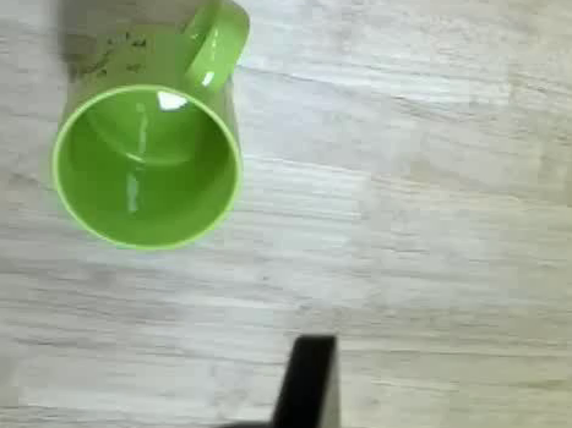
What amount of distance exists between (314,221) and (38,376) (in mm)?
206

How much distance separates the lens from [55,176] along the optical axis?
1.410ft

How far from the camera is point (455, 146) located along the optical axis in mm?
546

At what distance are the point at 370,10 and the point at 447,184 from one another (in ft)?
0.400

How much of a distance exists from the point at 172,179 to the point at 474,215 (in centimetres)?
19.5

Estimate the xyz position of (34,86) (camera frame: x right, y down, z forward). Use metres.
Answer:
(-0.132, -0.068, 0.509)

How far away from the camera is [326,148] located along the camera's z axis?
1.772ft

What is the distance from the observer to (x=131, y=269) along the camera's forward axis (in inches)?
22.44

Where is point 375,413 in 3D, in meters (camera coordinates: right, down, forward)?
(0.065, 0.147, 0.648)

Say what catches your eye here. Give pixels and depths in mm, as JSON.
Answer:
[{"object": "mug", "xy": [148, 175], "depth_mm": 507}]

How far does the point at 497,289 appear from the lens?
60.2cm

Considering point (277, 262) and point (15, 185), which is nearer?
point (15, 185)

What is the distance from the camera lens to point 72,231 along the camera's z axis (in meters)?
0.554

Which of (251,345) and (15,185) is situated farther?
(251,345)

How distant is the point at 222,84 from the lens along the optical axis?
1.428ft

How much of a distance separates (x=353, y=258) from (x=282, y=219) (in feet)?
0.181

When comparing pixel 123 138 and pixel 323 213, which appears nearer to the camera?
pixel 123 138

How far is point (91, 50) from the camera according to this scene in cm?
50.1
